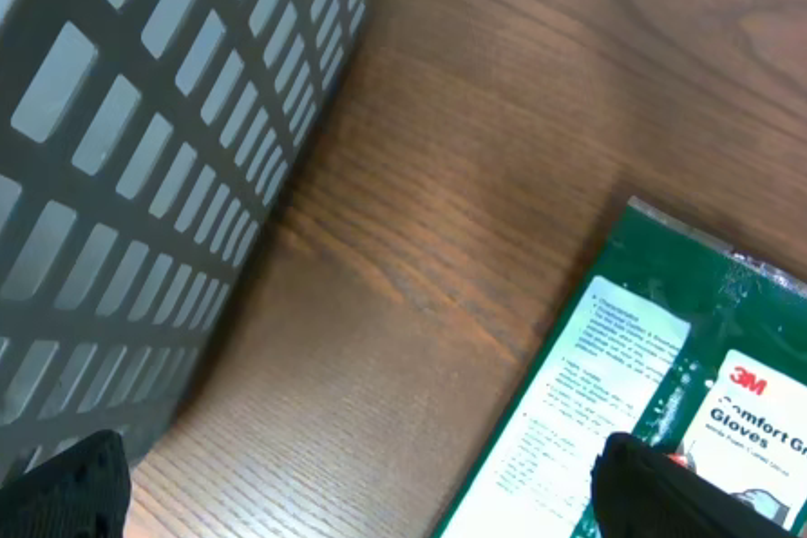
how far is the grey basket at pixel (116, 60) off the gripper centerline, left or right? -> For the grey basket at pixel (116, 60): 6.2 centimetres to the left.
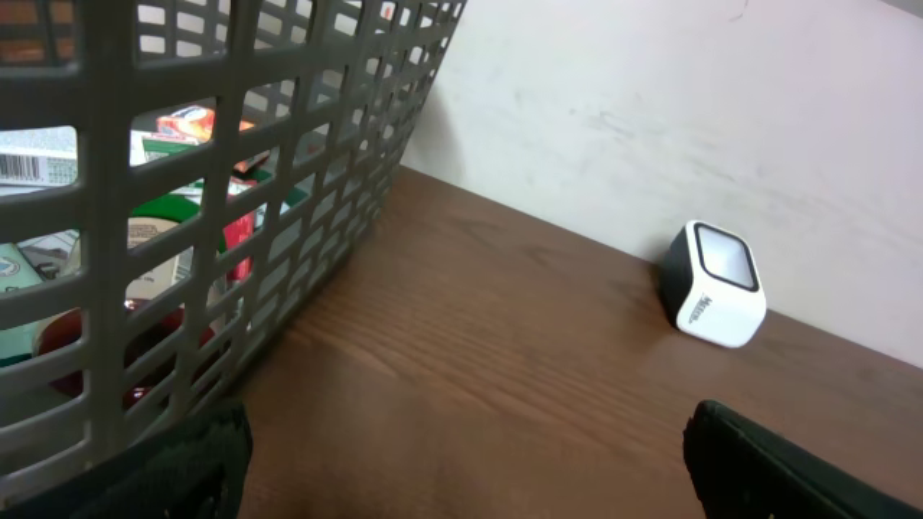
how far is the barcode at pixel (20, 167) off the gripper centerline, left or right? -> For the barcode at pixel (20, 167): 26.6 centimetres to the left.
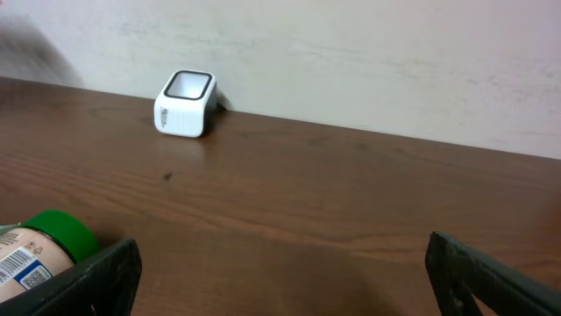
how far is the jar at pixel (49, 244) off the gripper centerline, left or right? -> For the jar at pixel (49, 244): 17.3 centimetres to the left.
